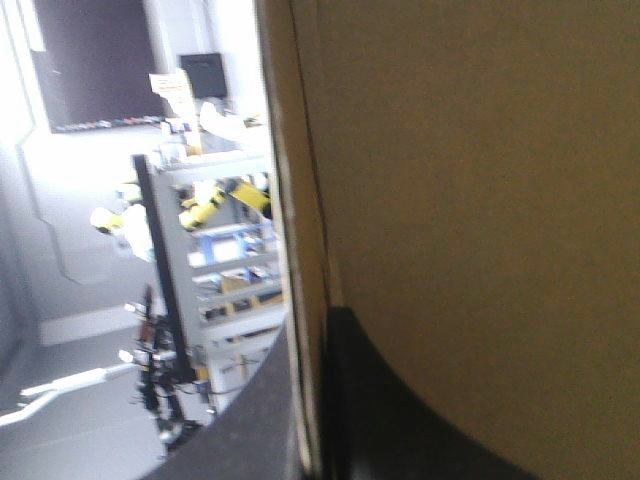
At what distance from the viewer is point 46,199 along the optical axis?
441.5 cm

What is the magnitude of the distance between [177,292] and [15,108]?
10.562 feet

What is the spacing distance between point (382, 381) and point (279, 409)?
0.02 m

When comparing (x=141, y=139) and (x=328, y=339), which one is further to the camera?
(x=141, y=139)

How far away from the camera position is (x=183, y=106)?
4.49m

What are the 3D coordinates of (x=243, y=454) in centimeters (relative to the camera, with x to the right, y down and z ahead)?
(-0.9, 3.0, 6.4)

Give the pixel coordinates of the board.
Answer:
(480, 151)

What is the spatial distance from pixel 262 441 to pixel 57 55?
4767 millimetres

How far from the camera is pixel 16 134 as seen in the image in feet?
13.79

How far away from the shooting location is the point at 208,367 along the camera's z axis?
2081 millimetres

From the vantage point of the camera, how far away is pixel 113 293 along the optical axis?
15.774 ft

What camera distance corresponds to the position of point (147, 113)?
174.98 inches

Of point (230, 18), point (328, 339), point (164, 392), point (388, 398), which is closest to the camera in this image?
point (388, 398)

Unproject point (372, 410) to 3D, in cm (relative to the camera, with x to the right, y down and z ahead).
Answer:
(0.8, 2.9, 7.4)

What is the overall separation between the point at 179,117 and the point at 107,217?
108.8 cm

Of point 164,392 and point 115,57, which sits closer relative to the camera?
point 164,392

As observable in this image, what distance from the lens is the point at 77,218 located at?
14.861 ft

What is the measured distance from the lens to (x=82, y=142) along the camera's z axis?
14.342 ft
